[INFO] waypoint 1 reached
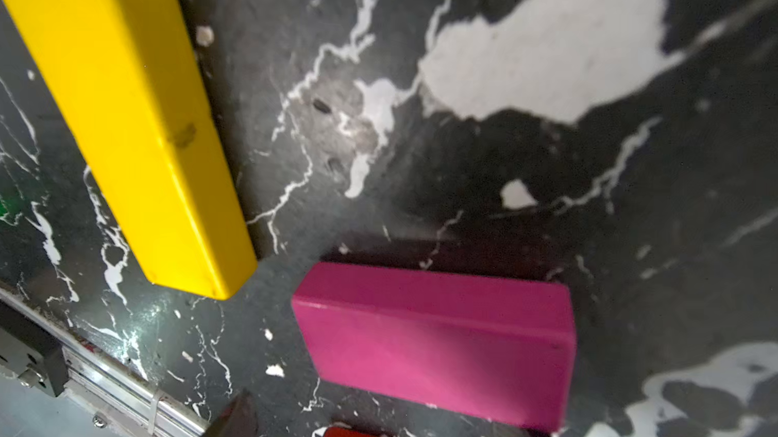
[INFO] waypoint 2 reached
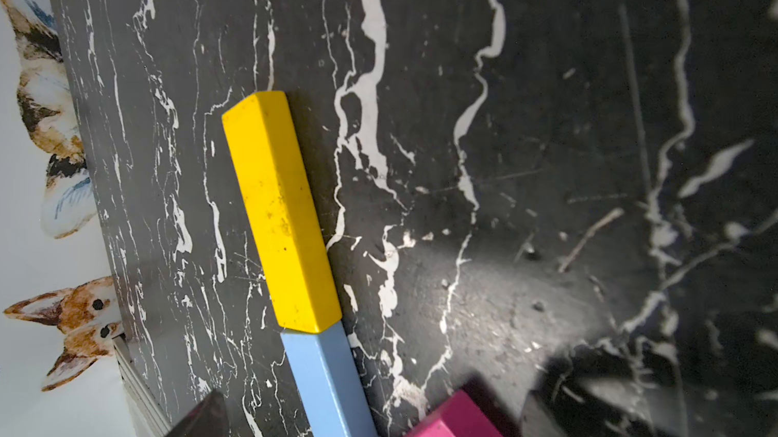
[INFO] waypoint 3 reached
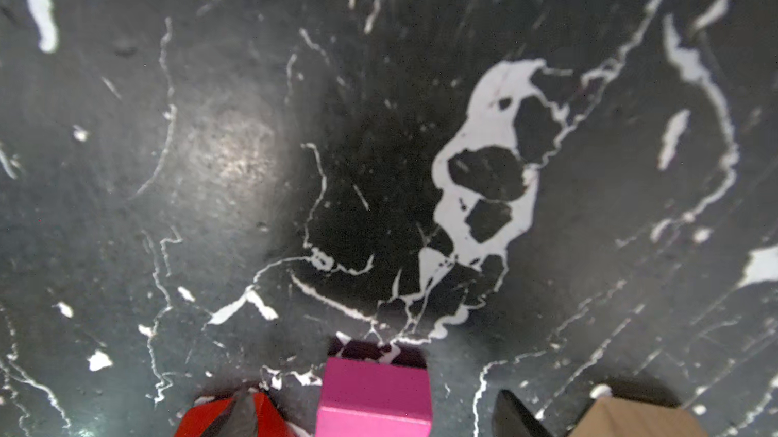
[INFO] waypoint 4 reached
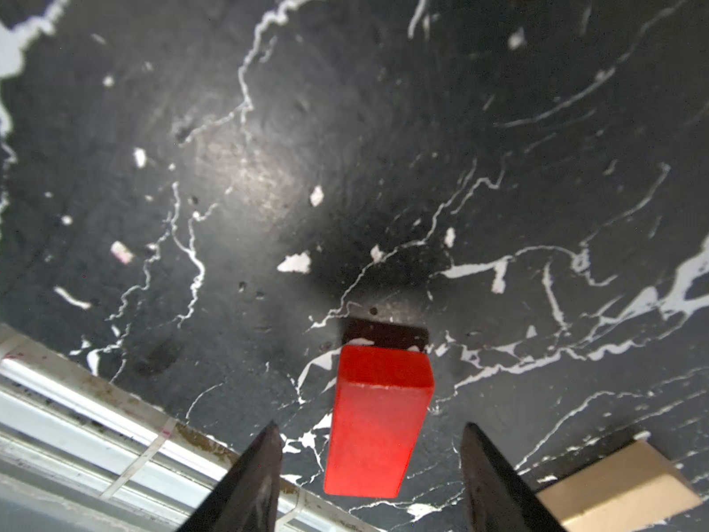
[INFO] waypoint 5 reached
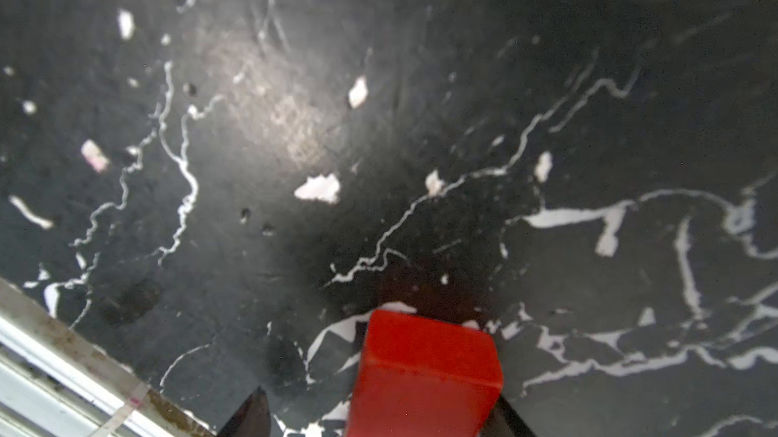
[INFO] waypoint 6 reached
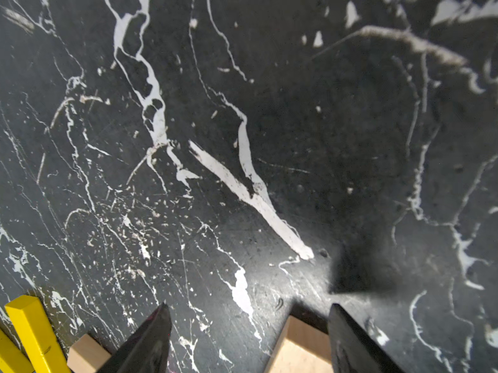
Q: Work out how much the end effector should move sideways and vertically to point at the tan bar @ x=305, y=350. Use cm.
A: right 2.5, then down 2.0
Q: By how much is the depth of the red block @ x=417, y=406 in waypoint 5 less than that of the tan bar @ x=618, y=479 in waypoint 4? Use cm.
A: 4.6
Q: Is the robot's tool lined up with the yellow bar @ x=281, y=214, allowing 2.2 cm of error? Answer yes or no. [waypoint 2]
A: no
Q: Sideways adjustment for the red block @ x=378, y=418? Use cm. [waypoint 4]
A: right 0.1
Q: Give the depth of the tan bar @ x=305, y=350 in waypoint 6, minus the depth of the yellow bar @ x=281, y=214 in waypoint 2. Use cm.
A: -2.8
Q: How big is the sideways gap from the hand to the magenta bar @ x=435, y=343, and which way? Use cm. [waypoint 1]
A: right 1.2
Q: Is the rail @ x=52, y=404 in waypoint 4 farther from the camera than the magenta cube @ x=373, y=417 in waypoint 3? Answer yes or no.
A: yes
